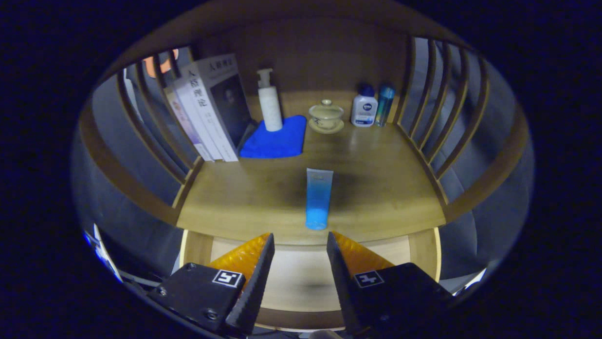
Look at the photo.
Ranking the surface at (387, 227) and the surface at (312, 132) by depth, the farther comes out as the surface at (312, 132).
Of the pair the surface at (282, 175) and the surface at (312, 105), the one farther out is the surface at (312, 105).
Measured from the camera, the surface at (268, 199) is 0.256 meters away.
The depth of the surface at (209, 255) is 0.264 meters.
The distance from the camera to the surface at (302, 283) is 0.228 meters.
